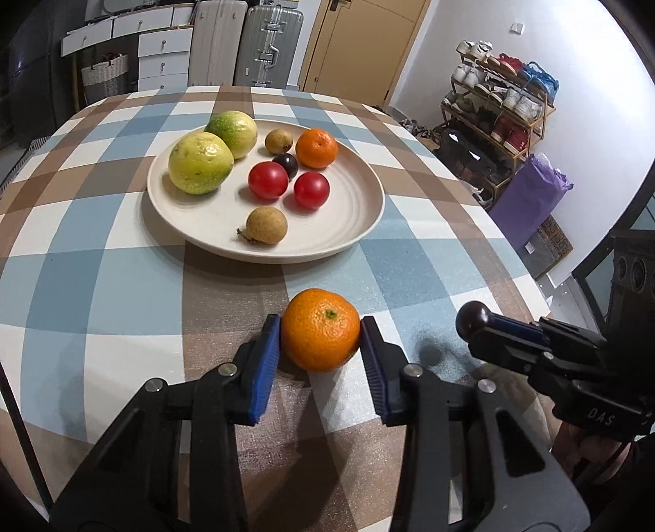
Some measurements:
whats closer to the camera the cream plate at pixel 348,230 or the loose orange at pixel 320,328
the loose orange
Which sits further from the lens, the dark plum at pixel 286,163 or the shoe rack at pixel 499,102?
the shoe rack
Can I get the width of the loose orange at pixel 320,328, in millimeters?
37 mm
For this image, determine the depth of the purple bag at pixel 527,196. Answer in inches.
36.3 in
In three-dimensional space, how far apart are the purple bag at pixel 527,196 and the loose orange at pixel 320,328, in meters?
1.367 m
